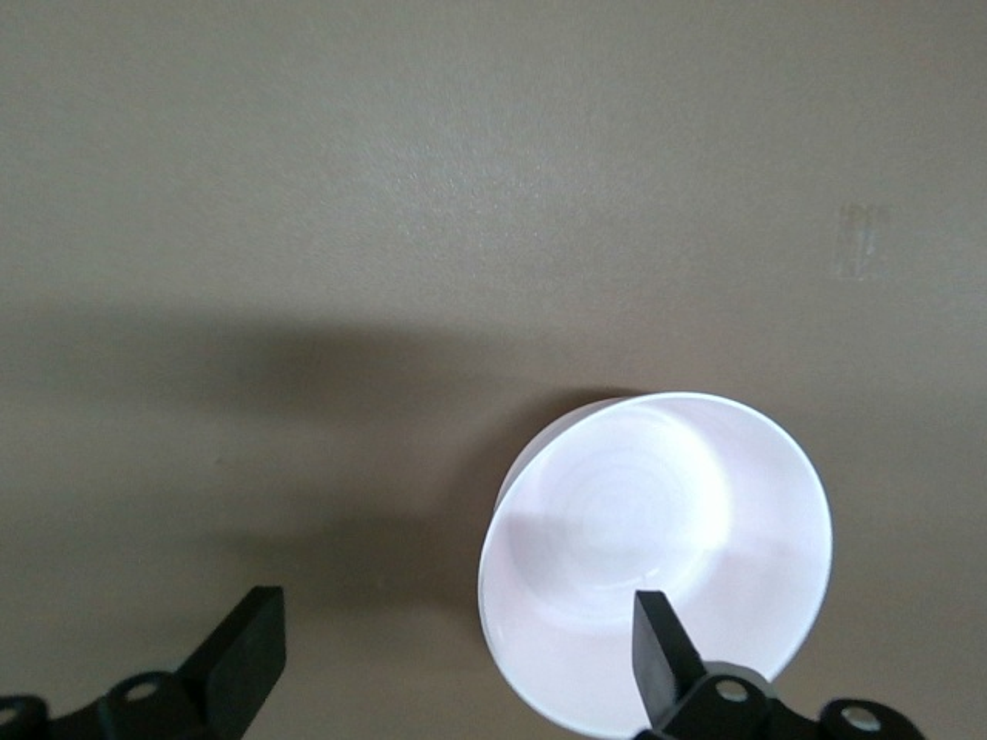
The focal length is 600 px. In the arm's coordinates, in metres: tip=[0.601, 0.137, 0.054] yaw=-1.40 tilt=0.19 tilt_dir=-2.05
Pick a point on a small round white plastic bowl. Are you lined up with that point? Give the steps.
Small round white plastic bowl: at (680, 494)
Where the gripper would land: (444, 497)
Error right in the picture ~ 0.097 m
Error up in the picture ~ -0.004 m
Picture right, in the arm's axes = (cos(yaw), sin(yaw)) = (cos(-1.40), sin(-1.40)) = (0.170, -0.985)
Picture up, in the arm's axes = (-sin(yaw), cos(yaw)) = (0.985, 0.170)
Move = error right * picture right + error up * picture up = 0.097 * (0.170, -0.985) + (-0.004) * (0.985, 0.170) = (0.013, -0.096) m
Goal = tip + move = (0.601, 0.137) + (0.013, -0.096) = (0.614, 0.041) m
Length of the move = sqrt(0.013**2 + (-0.096)**2) = 0.097 m
Lined up (within 0.02 m)? 0.097 >= 0.02, so no
